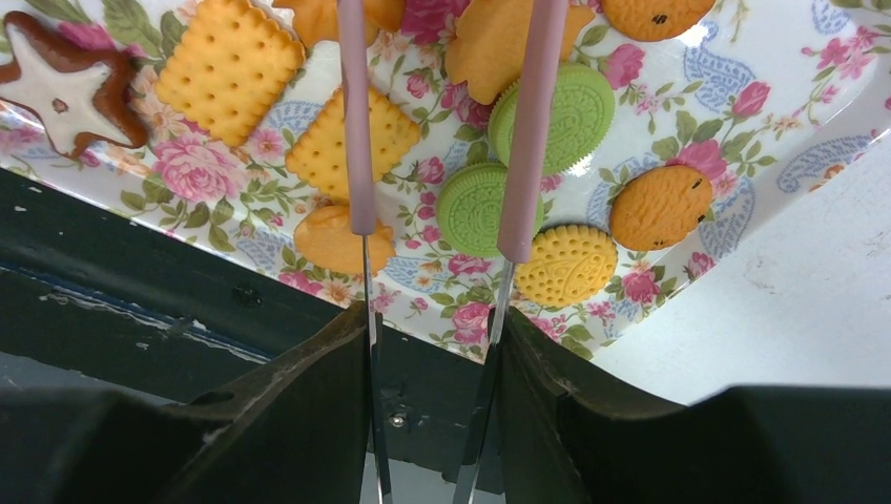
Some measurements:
Operator: Viewed from the camera, which direction does the round cookie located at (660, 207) move if it trades places with the green round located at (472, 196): left or right?
Robot: Left.
Operator: Which direction, right or left, is a sideways-moving arm going if it passes over the green round before the round cookie?
Robot: Right.
